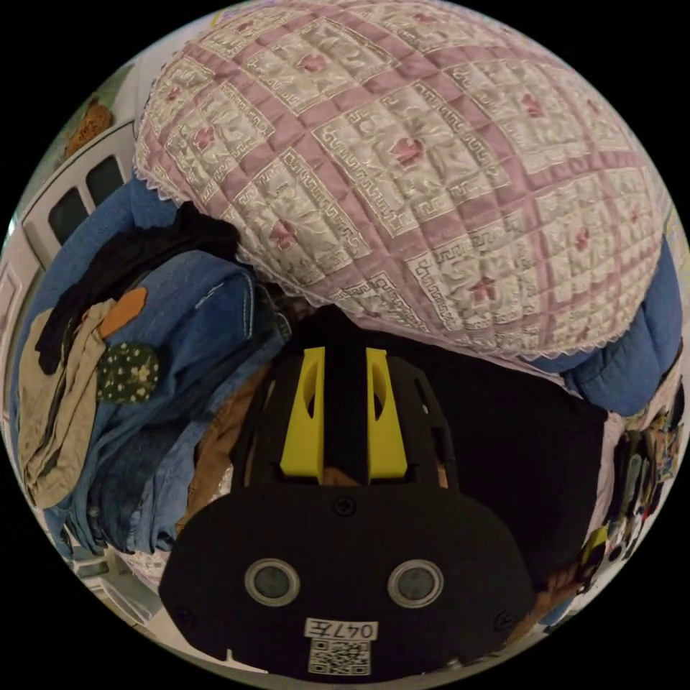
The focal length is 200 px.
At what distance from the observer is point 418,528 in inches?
1.58

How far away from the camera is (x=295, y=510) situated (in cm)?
4.5

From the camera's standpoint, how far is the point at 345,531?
1.61 inches
